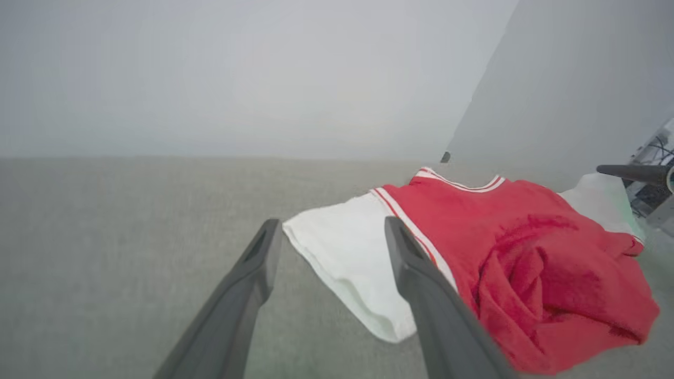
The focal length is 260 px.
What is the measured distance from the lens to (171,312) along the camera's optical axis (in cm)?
14.9

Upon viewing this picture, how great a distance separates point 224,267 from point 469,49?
0.594 metres

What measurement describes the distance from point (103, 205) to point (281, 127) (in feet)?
1.136

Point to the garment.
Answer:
(527, 248)

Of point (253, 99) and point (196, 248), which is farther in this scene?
point (253, 99)

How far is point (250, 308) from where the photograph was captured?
7.2cm

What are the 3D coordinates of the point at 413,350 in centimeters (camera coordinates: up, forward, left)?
(-10.7, 16.0, -4.9)

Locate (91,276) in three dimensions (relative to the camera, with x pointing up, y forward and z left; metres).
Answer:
(-0.060, 0.155, 0.151)

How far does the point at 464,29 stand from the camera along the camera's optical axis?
49.3 cm

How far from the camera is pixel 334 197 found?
0.828ft

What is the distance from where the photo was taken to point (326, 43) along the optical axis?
0.441 metres

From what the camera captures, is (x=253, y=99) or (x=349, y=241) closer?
(x=349, y=241)

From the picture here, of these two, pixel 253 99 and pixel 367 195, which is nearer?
pixel 367 195

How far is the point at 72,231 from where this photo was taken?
0.175m

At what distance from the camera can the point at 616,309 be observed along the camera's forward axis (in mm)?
170

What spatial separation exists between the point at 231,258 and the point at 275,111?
1.181 ft

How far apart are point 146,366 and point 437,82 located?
613mm

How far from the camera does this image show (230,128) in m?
0.479
